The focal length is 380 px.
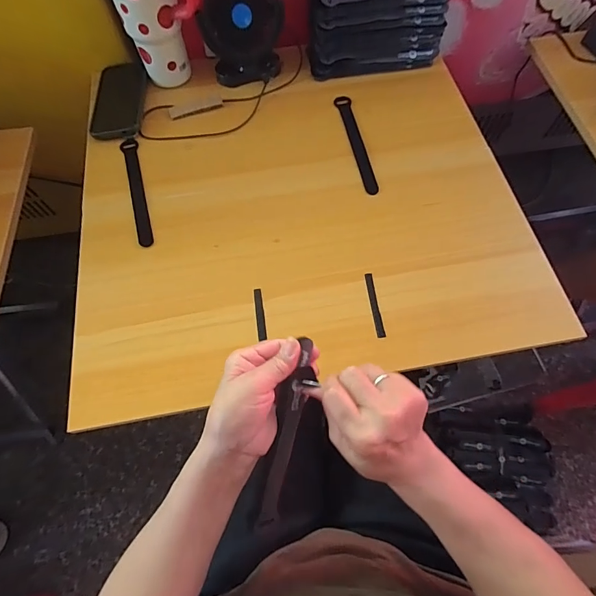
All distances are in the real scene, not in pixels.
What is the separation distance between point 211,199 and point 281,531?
17.10 inches

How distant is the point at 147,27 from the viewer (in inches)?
21.34

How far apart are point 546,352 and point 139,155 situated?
1089 millimetres

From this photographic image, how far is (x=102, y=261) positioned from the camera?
489 millimetres

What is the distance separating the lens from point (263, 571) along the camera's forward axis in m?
0.39

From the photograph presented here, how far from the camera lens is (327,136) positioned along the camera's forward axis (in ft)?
1.89

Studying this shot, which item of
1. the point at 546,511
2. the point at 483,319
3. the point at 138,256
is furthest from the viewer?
the point at 546,511

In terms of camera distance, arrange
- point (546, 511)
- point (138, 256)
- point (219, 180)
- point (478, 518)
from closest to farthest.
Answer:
point (478, 518) → point (138, 256) → point (219, 180) → point (546, 511)

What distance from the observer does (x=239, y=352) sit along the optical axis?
0.35 m

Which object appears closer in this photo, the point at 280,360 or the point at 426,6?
the point at 280,360

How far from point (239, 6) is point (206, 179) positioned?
0.25 metres

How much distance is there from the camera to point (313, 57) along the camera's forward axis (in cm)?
62.0

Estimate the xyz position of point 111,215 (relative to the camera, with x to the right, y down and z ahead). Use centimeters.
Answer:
(-25.6, -11.3, 52.0)

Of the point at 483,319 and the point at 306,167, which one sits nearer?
the point at 483,319

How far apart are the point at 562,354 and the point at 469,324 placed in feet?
2.48

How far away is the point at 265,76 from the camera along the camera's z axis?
62.2cm

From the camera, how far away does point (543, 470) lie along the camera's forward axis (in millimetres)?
843

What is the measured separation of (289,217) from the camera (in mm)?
523

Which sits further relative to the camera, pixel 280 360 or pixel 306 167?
pixel 306 167

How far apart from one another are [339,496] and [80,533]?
0.74 metres

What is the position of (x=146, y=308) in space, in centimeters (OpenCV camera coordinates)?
(-18.7, 1.2, 46.4)

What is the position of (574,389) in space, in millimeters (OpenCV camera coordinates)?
(695, 229, 946)

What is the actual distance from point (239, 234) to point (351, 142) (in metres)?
0.23
